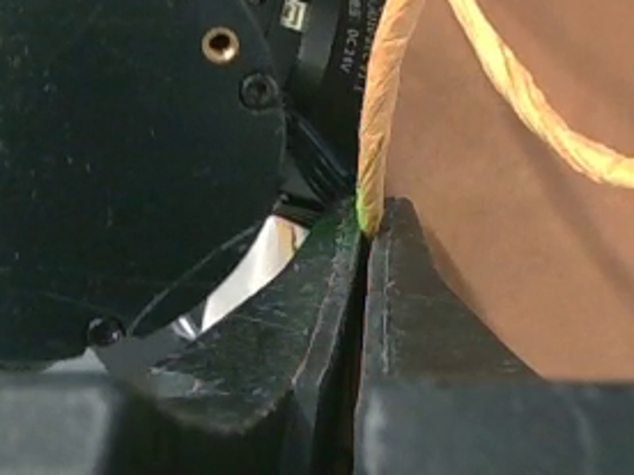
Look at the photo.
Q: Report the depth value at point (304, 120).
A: 7.1 inches
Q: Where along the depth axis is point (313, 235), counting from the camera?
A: 5.0 inches
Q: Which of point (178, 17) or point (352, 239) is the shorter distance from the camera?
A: Point (178, 17)
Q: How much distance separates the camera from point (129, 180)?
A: 4.2 inches
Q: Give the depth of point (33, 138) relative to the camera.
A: 4.0 inches
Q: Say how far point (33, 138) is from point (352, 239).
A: 1.7 inches
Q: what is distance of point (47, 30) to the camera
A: 3.9 inches
